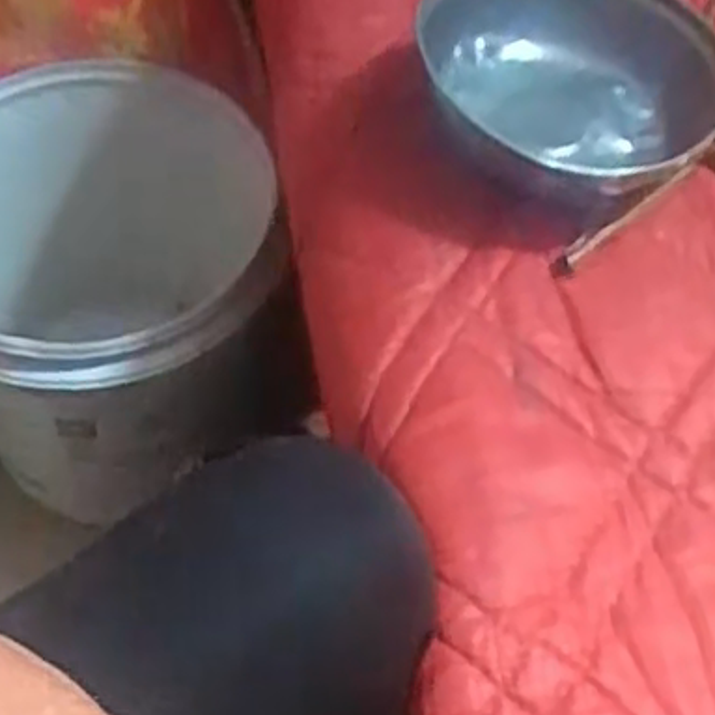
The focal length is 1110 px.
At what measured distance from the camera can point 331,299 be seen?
1.581 feet

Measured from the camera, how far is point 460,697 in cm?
37.8

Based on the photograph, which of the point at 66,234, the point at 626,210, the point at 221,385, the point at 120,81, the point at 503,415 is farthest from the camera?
the point at 66,234

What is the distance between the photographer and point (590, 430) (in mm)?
439

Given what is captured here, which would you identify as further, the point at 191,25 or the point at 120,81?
the point at 191,25

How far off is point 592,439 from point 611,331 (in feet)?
0.160

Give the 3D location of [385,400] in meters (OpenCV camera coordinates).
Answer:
(0.011, 0.017, 0.448)

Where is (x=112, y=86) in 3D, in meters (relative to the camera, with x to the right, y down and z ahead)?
(-0.181, -0.201, 0.805)

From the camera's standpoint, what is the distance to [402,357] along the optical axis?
0.459 m

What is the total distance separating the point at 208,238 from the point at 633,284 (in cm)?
58.5

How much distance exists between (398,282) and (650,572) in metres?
0.156

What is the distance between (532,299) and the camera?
0.464 meters

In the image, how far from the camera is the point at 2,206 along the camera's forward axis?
974mm

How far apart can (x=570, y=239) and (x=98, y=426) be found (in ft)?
1.316

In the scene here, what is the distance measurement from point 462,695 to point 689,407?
15.0 cm

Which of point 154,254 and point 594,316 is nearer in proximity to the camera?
point 594,316

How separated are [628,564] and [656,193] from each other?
167 millimetres

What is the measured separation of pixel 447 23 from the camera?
50.1 centimetres

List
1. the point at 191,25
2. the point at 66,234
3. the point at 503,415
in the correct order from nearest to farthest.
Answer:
the point at 503,415
the point at 191,25
the point at 66,234

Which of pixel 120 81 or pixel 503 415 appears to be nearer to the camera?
pixel 503 415

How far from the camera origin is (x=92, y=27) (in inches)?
33.58

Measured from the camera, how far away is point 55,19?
825 millimetres

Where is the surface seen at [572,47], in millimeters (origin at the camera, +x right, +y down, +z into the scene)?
(101, -147, 531)
